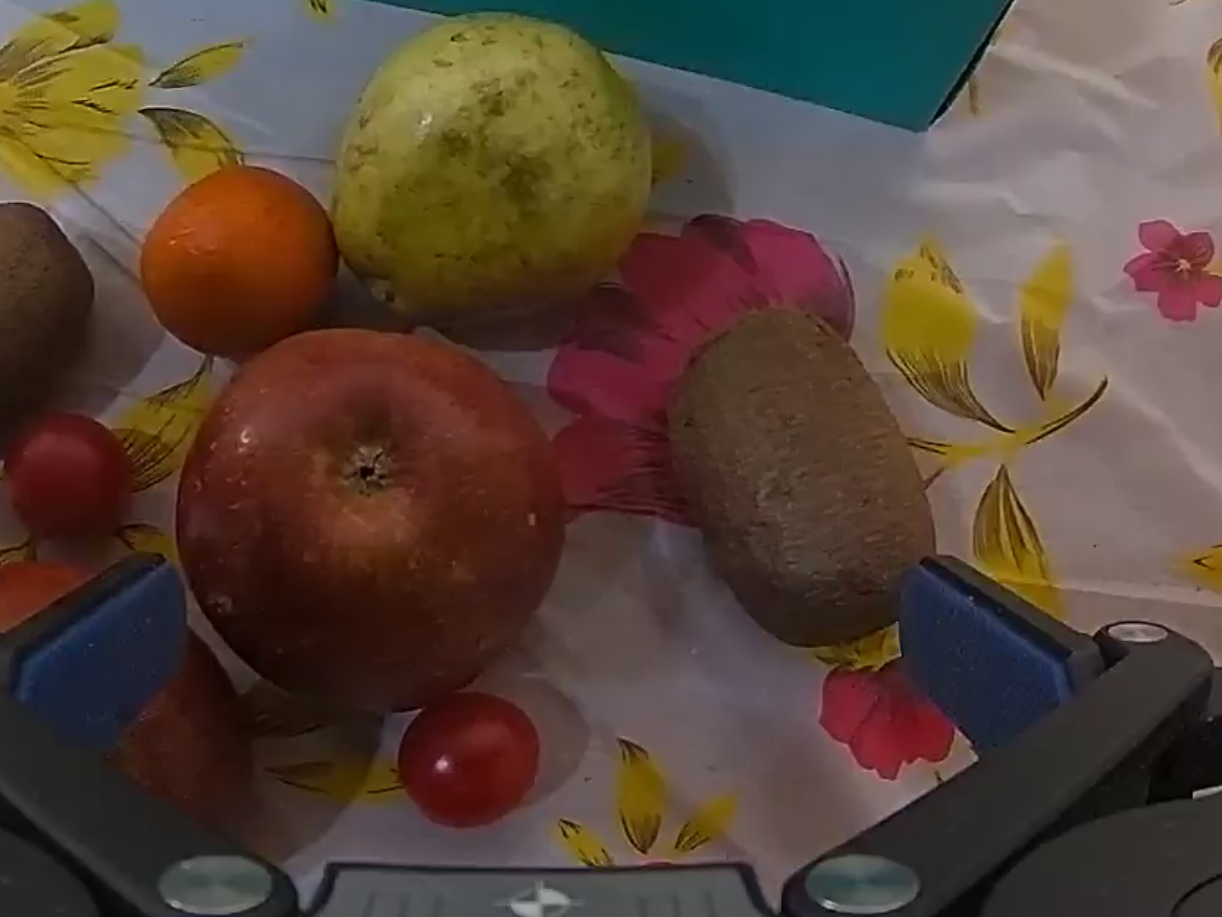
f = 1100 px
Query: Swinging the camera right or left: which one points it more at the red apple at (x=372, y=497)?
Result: left
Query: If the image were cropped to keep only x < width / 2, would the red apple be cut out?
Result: no
